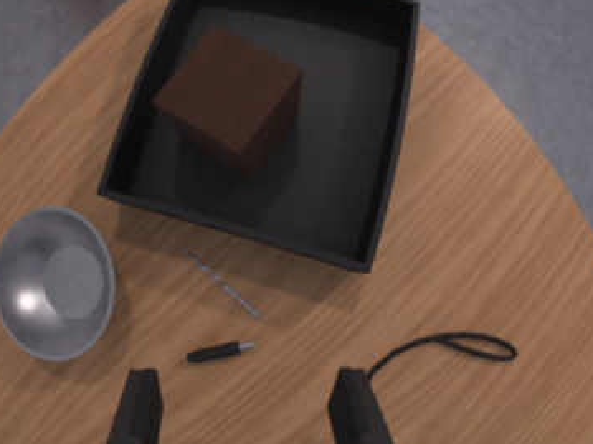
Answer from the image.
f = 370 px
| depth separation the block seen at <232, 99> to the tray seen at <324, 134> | 6.1 centimetres |
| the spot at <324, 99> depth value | 25.0 centimetres |
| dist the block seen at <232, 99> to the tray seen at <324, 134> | 8.0 centimetres |
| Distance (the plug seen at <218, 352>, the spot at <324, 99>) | 18.5 centimetres |
